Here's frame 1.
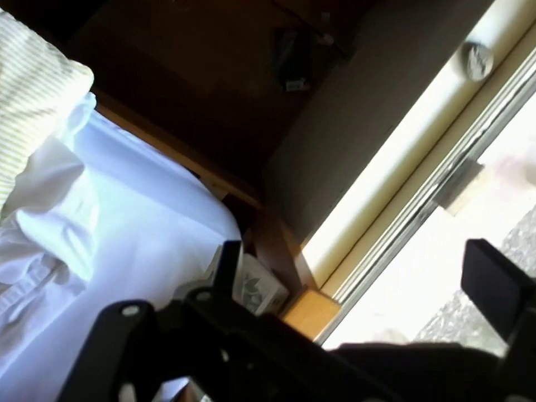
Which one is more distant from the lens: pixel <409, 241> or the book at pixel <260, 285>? pixel <409, 241>
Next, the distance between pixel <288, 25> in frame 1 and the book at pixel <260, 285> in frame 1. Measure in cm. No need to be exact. 101 cm
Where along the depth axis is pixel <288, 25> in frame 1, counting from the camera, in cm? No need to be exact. 133 cm
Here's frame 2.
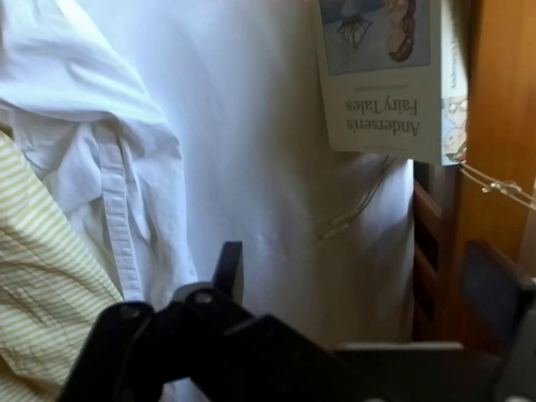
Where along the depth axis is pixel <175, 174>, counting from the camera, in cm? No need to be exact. 41 cm
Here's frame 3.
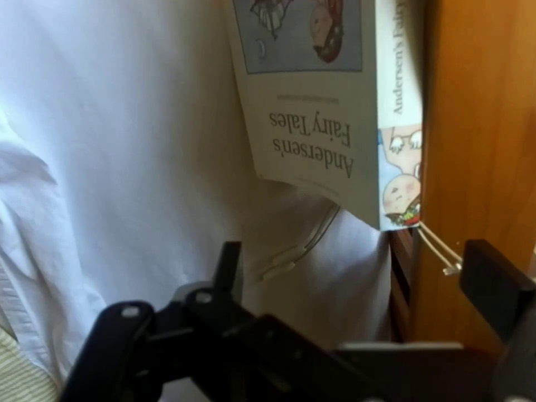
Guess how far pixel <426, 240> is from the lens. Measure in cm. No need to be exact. 20 cm
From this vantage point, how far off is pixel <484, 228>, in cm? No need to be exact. 21 cm
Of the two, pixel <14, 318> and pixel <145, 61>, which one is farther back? pixel <14, 318>
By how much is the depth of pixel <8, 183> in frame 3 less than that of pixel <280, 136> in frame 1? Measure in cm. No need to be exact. 118 cm
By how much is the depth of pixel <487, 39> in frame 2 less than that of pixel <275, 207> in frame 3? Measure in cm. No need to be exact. 6 cm
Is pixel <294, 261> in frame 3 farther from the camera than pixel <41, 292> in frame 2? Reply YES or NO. NO
